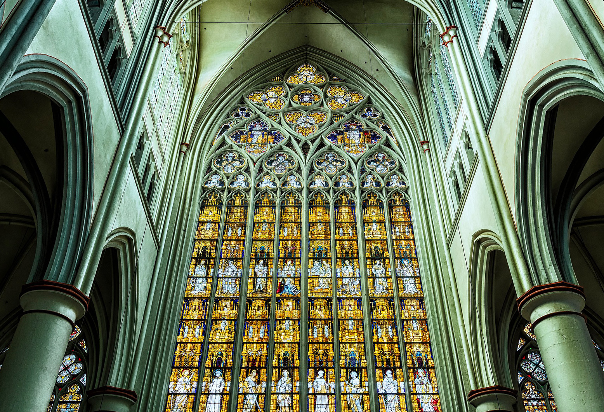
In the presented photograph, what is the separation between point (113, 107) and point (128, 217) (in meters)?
2.09

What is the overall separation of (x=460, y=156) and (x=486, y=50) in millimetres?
2619

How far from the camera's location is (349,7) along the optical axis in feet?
57.5

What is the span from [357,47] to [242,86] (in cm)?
385

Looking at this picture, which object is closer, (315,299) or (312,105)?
(315,299)

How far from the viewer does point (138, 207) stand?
11.4 meters

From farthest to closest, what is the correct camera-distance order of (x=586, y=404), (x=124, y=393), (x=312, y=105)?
1. (x=312, y=105)
2. (x=124, y=393)
3. (x=586, y=404)

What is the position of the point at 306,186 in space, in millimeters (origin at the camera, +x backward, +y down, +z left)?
(-15391, -528, -112)

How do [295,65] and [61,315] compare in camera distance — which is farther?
[295,65]

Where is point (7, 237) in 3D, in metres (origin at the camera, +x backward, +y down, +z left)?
(-11.88, 0.66, 6.25)

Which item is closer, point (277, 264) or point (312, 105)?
point (277, 264)

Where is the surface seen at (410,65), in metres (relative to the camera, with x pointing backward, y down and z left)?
(-17.17, -4.29, -3.34)

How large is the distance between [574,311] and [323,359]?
5910mm

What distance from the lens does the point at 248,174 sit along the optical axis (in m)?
15.8

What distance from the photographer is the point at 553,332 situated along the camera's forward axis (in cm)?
722

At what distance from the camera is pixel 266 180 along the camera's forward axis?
15.7 meters

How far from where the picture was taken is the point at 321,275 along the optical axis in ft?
44.0

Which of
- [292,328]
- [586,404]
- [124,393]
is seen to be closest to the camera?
[586,404]

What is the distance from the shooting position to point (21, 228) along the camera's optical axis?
38.6 feet

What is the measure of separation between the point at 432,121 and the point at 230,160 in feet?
19.0

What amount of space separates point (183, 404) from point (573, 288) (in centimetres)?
774

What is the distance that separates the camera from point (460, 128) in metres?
12.4

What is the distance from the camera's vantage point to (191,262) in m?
13.7
